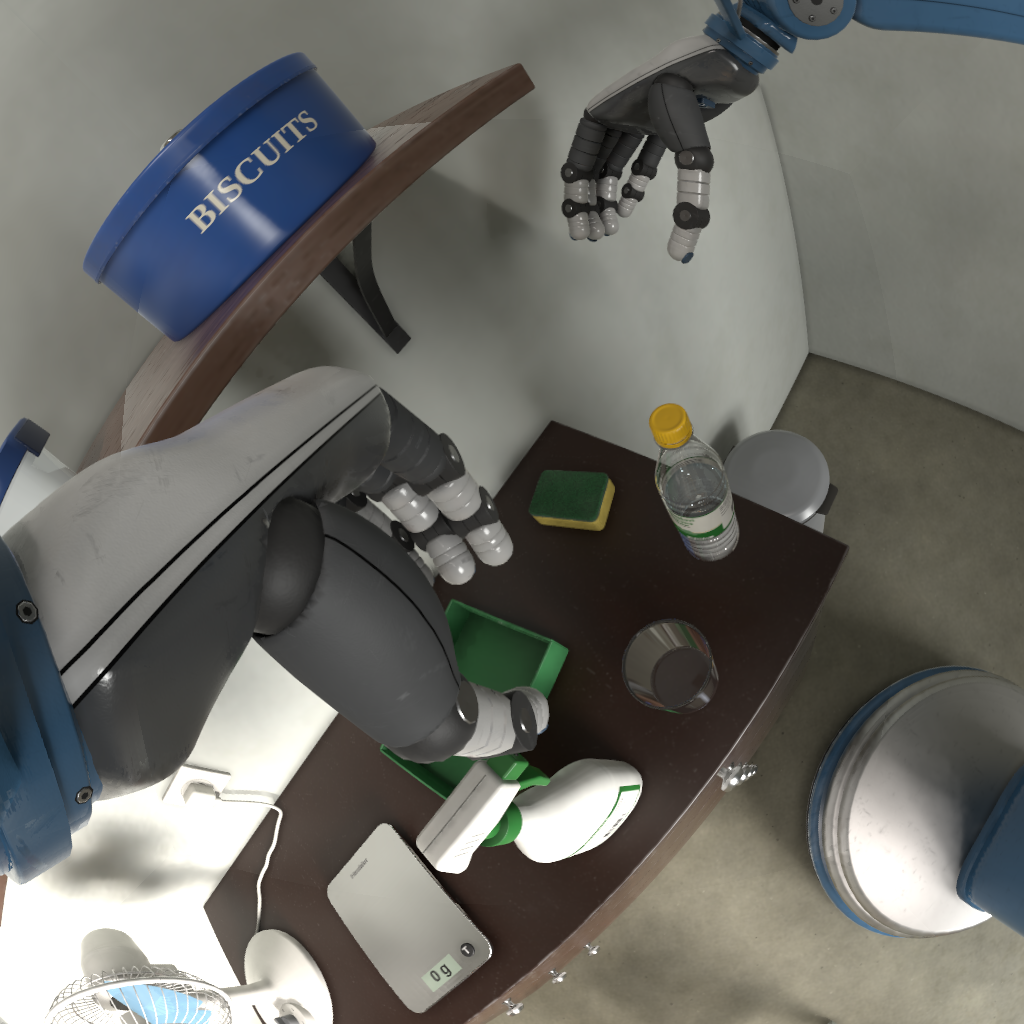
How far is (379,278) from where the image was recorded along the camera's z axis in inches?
18.65

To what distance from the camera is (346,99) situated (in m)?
0.356

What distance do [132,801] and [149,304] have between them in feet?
2.151

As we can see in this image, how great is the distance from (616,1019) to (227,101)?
1701 millimetres

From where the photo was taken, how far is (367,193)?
8.46 inches

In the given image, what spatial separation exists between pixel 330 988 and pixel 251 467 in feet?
2.584

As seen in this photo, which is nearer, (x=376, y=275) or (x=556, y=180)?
(x=376, y=275)

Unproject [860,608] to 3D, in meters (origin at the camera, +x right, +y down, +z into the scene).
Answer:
(0.895, 0.248, 1.053)

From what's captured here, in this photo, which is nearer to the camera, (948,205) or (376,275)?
(376,275)

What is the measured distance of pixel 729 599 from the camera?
48.2 cm

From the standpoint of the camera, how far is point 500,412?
0.663 metres

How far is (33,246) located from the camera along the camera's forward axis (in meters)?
0.233

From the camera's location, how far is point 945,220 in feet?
2.304

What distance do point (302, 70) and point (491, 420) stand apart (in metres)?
0.498

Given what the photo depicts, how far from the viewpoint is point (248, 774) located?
0.595 m

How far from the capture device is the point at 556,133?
52.4 centimetres

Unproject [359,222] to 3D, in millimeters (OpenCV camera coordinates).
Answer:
(-79, -149, 220)

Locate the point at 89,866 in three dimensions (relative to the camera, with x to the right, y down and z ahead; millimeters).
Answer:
(-648, 543, 428)

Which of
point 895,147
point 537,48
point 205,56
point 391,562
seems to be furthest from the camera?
point 895,147

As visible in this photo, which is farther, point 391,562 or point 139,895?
point 139,895

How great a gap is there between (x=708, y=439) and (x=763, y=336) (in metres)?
0.348

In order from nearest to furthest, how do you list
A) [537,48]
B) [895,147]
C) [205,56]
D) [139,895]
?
[205,56] < [537,48] < [139,895] < [895,147]

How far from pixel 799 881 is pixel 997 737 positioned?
0.572m
